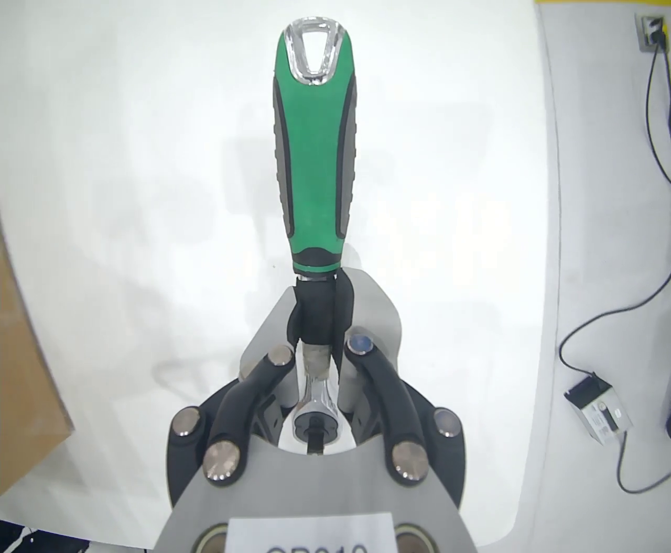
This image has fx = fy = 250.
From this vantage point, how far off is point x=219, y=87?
I'd say 0.135 m.
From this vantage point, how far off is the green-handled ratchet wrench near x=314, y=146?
I'd say 0.076 m.
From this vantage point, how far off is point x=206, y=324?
I'd say 0.175 m.
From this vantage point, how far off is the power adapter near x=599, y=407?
I'd say 0.732 m.
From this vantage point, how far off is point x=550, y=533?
I'd say 1.046 m.
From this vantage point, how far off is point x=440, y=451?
I'd say 0.064 m.
